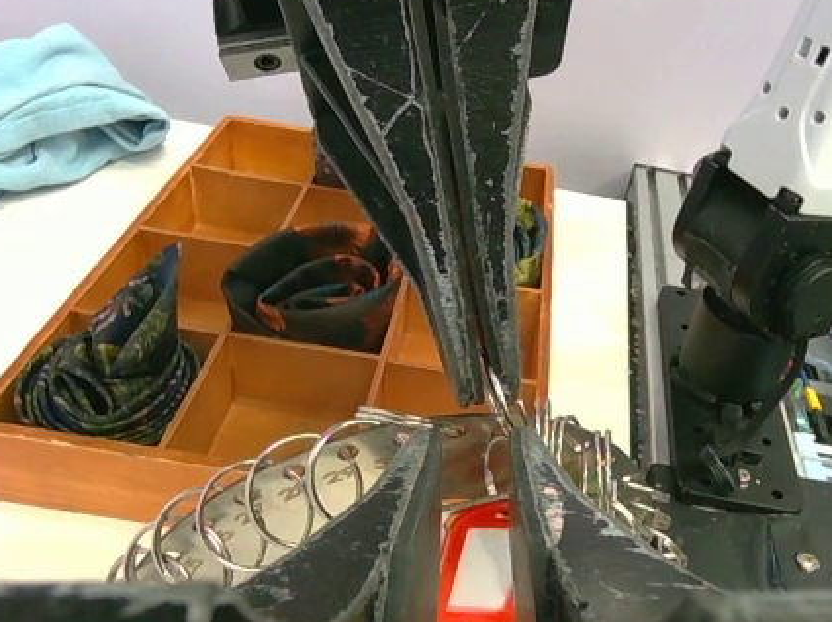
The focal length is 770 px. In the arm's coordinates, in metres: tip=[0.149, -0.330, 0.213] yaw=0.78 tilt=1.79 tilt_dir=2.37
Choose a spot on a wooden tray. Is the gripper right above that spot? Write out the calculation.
Wooden tray: at (263, 390)
Going straight down, the gripper lands at: (473, 443)
Error right in the picture ~ -0.101 m
Error up in the picture ~ 0.207 m
Picture right, in the arm's axes = (cos(yaw), sin(yaw)) = (cos(0.78), sin(0.78)) = (0.711, 0.703)
Picture up, in the arm's axes = (-sin(yaw), cos(yaw)) = (-0.703, 0.711)
Move = error right * picture right + error up * picture up = -0.101 * (0.711, 0.703) + 0.207 * (-0.703, 0.711) = (-0.217, 0.076) m
New position = tip + move = (0.149, -0.330) + (-0.217, 0.076) = (-0.068, -0.254) m
Distance to move = sqrt((-0.217)**2 + 0.076**2) = 0.230 m
Lined up (within 0.02 m)? 0.230 >= 0.02, so no
